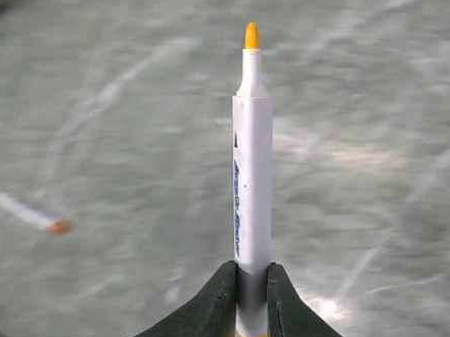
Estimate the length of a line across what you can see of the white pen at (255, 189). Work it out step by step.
True size: about 1.2 cm
Edge pixels: (233, 189), (271, 189)
Size in the image = 271 - 233 = 38 px
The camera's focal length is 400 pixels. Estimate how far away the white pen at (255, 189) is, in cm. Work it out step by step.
Depth = focal length * true size / size in the image = 400 * 1.2 / 38 = 12.6 cm
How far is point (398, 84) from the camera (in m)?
0.238
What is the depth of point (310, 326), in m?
0.089
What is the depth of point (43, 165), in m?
0.381
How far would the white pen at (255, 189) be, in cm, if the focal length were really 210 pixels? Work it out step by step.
Depth = focal length * true size / size in the image = 210 * 1.2 / 38 = 6.6 cm
